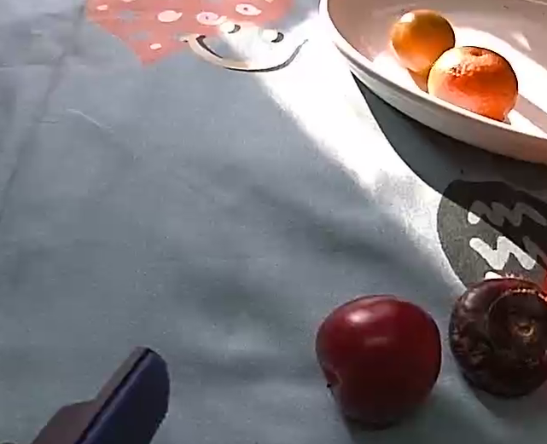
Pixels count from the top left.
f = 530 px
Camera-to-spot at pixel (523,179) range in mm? Approximately 238 millimetres.
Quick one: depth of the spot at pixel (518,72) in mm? Approximately 303 millimetres.
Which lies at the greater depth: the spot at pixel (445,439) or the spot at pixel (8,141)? The spot at pixel (8,141).
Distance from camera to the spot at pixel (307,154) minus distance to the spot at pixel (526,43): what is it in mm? Approximately -86 millimetres.
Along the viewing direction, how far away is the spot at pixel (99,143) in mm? Approximately 253 millimetres.
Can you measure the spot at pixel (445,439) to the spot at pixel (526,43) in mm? Approximately 301 millimetres.
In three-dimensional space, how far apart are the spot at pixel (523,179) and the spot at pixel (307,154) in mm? Approximately 108 millimetres.
